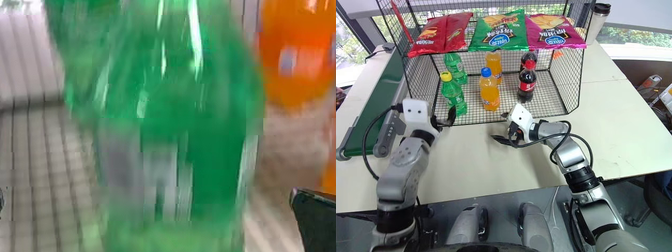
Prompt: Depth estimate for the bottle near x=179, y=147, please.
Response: Around 5.2 in

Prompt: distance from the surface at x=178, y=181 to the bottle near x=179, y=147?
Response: Around 0.5 in

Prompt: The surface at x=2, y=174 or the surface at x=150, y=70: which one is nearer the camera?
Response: The surface at x=150, y=70

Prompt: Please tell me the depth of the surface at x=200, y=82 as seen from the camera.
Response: Around 5.0 in

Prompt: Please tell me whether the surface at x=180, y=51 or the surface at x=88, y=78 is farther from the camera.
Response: The surface at x=88, y=78

